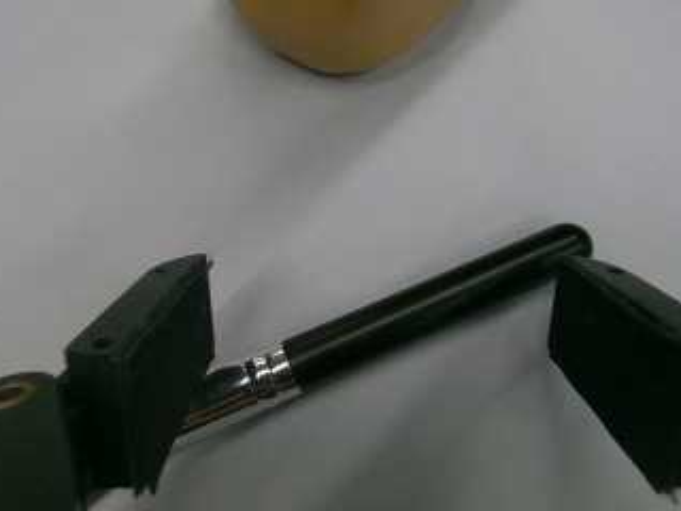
> So how far away from us is the white tabletop seen at (43, 137) in this picture? Answer in cm.
about 13.2cm
> Calculate the distance from the white tabletop seen at (43, 137) to the black-handled brush seen at (416, 320). Answer in cm.
about 11.8cm
> What depth does the camera see the tan cup seen at (345, 33) at? Answer in cm.
about 11.1cm
> Between the tan cup seen at (345, 33) and the point at (277, 30), how far is it? Answer in cm.
about 1.8cm
> Is the black-handled brush seen at (416, 320) more in the foreground than the point at (141, 67)? True or false?
true
